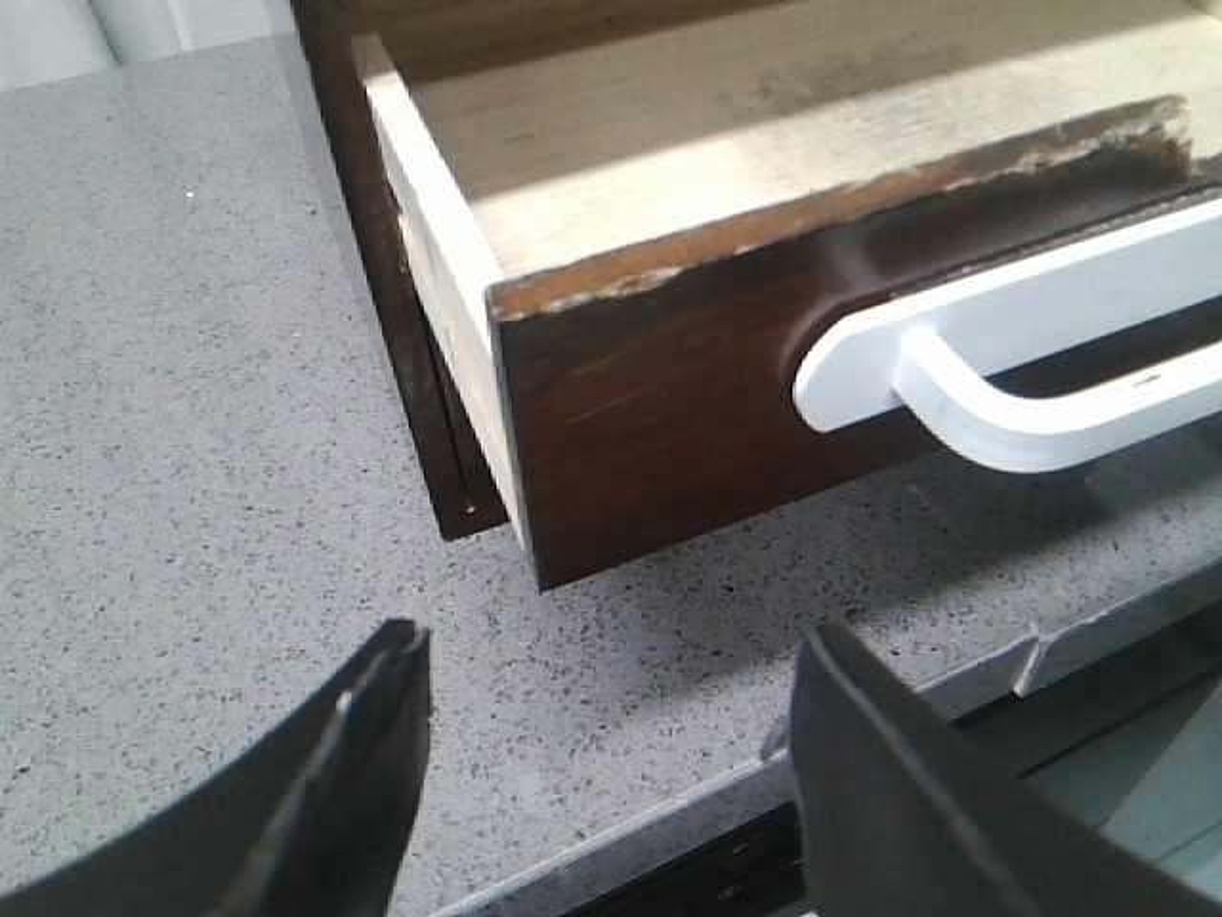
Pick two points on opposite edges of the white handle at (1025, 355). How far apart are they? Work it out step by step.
Real size ≈ 4.1 cm
Opposite edges: (997, 267), (1060, 466)
Apparent size = √((1060 − 997)² + (466 − 267)²) = 209 px
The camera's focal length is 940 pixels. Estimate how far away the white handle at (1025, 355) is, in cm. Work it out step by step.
Distance = focal length × real size / apparent size = 940 × 4.1 / 209 = 18.4 cm
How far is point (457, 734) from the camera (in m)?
0.301
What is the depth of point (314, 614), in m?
0.334
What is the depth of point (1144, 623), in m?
0.337
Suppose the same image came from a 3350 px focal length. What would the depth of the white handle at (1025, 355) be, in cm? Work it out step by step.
Distance = focal length × real size / apparent size = 3350 × 4.1 / 209 = 65.7 cm
